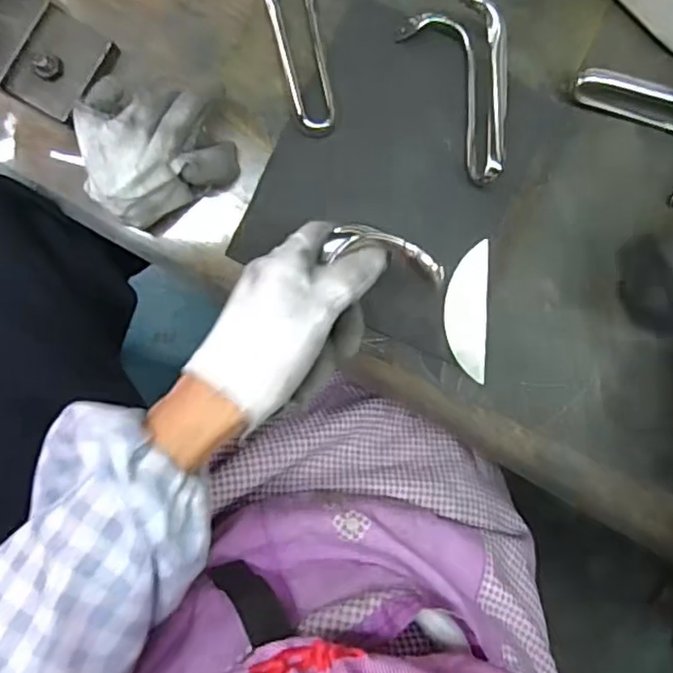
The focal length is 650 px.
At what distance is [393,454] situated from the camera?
0.541 metres

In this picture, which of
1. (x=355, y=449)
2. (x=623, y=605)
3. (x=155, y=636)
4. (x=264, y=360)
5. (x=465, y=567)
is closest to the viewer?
(x=264, y=360)

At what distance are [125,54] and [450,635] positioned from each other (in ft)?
1.397

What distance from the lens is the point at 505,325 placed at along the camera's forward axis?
45.5 centimetres

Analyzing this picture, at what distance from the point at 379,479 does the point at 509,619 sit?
0.139 meters

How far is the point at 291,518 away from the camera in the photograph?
441 millimetres

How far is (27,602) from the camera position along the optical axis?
1.033 ft

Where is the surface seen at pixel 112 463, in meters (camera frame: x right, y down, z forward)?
(-0.097, 0.055, 0.296)

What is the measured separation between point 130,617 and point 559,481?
30.1 centimetres

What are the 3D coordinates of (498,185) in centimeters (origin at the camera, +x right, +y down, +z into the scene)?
(11.4, -10.6, 44.1)

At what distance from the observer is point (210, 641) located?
407 mm

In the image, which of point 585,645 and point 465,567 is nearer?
point 465,567

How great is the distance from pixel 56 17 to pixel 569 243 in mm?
375

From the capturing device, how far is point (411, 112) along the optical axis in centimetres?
43.9

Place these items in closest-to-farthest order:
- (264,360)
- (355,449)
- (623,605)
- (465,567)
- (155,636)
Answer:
1. (264,360)
2. (155,636)
3. (465,567)
4. (355,449)
5. (623,605)

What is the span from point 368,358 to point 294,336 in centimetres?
15.9

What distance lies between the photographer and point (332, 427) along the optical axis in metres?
0.536

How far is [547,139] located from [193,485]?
336 mm

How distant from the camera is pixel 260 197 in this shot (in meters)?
0.443

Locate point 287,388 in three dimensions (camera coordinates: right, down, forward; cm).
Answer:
(-2.3, 2.5, 32.0)

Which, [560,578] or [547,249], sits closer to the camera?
[547,249]

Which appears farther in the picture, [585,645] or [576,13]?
[585,645]

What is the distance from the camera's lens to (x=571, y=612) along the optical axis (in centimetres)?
139.2
